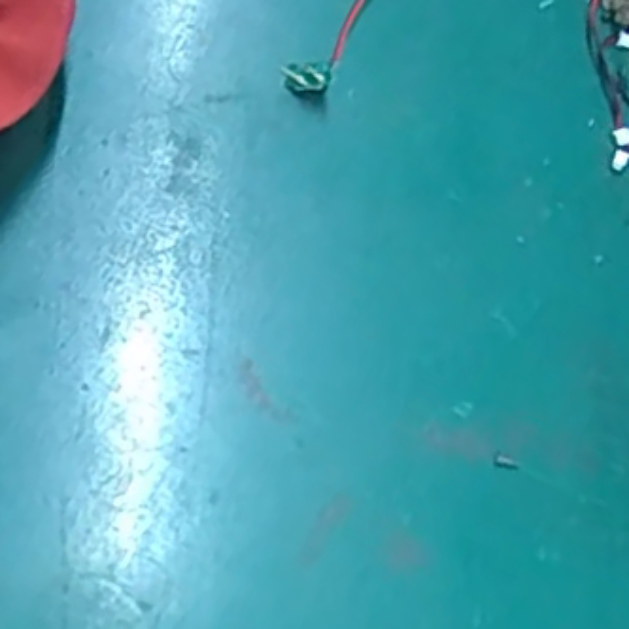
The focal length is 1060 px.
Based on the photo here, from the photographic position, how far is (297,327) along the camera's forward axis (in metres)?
0.28

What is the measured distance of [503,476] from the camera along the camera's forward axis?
0.27m

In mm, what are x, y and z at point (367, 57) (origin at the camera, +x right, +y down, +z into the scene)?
(16, -75, 306)

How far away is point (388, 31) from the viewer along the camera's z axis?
0.31 m

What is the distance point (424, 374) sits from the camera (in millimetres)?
276

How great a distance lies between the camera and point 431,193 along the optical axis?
0.975ft

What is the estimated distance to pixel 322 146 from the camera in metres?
0.30

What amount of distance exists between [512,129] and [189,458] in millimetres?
131

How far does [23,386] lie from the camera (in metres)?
0.26

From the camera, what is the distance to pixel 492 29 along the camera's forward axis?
0.32 meters

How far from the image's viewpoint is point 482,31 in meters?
0.32

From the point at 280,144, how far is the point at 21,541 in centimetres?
12.2

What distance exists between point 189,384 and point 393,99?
0.335 ft

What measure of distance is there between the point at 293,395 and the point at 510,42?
0.13m

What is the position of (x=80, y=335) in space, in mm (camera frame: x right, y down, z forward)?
(-58, 5, 266)

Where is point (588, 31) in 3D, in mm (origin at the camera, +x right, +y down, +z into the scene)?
(85, -88, 322)

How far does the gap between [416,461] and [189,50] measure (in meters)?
0.13
